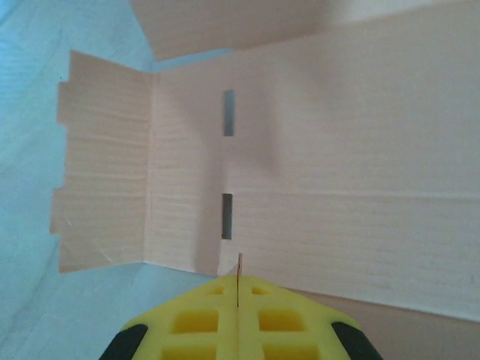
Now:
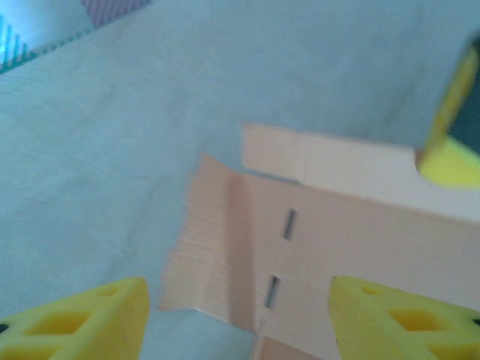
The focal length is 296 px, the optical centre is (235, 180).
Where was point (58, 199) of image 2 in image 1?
[15, 167]
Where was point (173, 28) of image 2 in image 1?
out of view
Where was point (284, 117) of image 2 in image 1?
out of view
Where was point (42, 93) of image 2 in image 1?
out of view
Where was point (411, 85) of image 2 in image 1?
out of view
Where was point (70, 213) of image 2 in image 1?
[24, 178]
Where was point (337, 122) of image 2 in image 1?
out of view
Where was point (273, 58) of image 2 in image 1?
out of view
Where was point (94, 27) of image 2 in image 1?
out of view
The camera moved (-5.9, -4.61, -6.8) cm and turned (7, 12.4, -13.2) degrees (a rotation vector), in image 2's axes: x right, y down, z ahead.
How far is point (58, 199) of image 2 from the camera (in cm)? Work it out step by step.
Same point in image 1: (15, 167)
Lens distortion: small
Without the rotation = (15, 167) rotated by (-7, -12.4, 13.2) degrees = (-95, 135)
Shift in x = -95 − 58 = -153 px
Pixels from centre = -95 − 235 = -330 px
Depth = (focal length × move right − pixels from centre × move ahead) / shift = (296 × (-5.9) − (-330) × (-6.8)) / (-153) = (-1746.4 − 2244) / (-153) = -3990.4 / (-153) = 26.1 cm
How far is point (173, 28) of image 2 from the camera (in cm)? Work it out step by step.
Same point in image 1: out of view, so can't triangulate
Depth ≈ 37.3 cm
